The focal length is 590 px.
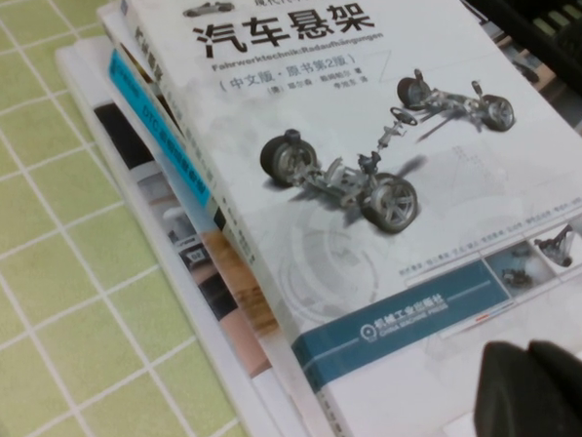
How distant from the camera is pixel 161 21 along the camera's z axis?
0.293m

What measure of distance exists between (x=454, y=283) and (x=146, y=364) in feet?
0.460

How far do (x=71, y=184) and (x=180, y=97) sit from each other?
0.273ft

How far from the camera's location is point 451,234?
0.259m

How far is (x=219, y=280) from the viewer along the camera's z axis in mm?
284

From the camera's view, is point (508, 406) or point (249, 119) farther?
point (249, 119)

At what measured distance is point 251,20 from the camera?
0.306 m

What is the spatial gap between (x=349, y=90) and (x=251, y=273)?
10.3 cm

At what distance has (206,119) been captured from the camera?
10.51 inches

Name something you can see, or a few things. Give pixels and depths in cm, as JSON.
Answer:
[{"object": "book", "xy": [368, 155], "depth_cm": 27.4}]

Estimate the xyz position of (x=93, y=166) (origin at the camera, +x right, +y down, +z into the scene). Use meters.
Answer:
(-0.106, -0.028, 0.317)

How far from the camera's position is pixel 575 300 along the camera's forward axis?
0.831ft

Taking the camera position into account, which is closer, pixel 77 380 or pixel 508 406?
pixel 508 406

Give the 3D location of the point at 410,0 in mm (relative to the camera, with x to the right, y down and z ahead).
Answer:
(68, -125, 340)

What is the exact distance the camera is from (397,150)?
11.00 inches

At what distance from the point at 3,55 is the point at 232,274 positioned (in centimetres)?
19.8

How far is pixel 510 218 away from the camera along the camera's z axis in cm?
27.0

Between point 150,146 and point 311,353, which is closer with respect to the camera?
point 311,353
